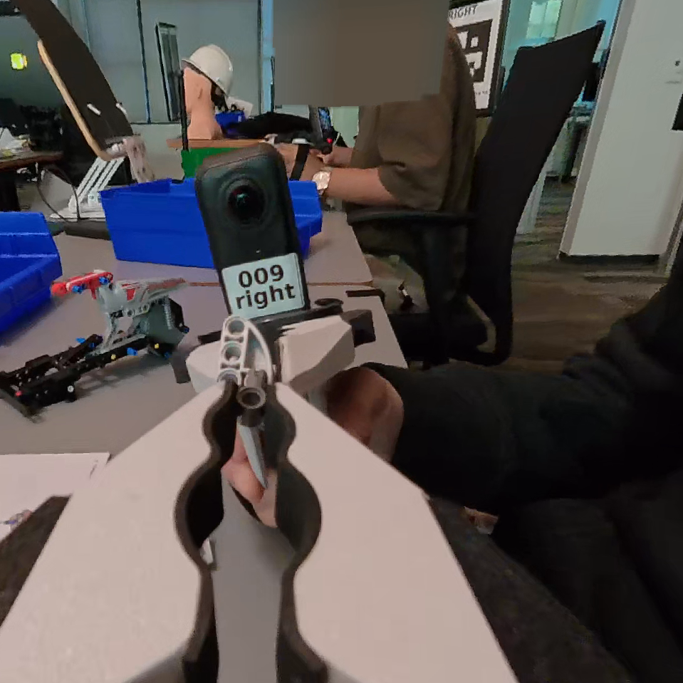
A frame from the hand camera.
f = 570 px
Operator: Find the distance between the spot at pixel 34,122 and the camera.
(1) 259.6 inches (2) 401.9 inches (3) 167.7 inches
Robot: (3)
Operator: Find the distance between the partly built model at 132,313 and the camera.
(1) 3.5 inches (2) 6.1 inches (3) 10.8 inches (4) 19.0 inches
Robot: (4)
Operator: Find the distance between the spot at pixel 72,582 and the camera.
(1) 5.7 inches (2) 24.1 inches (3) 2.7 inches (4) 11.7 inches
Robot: (3)
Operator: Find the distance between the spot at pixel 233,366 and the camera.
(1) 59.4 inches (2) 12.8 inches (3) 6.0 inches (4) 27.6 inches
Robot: (3)
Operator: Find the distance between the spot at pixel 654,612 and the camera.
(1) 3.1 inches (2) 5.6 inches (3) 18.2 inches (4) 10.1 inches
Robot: (4)
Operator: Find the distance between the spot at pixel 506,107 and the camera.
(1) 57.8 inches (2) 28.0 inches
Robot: (1)
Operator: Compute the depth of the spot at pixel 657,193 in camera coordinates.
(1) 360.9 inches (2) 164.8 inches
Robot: (2)
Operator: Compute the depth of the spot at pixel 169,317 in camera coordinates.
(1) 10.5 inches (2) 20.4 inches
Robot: (2)
